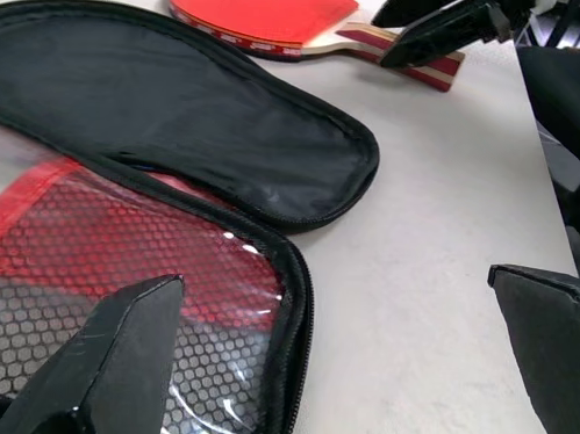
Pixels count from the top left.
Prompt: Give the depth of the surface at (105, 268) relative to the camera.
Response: 15.9 centimetres

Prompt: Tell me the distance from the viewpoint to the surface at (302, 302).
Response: 17.5 centimetres

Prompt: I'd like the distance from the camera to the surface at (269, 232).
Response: 20.0 centimetres

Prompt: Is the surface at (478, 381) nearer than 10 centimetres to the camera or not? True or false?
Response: false

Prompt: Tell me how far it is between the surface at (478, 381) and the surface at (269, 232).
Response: 10.7 centimetres

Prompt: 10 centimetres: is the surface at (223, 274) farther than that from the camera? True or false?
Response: true

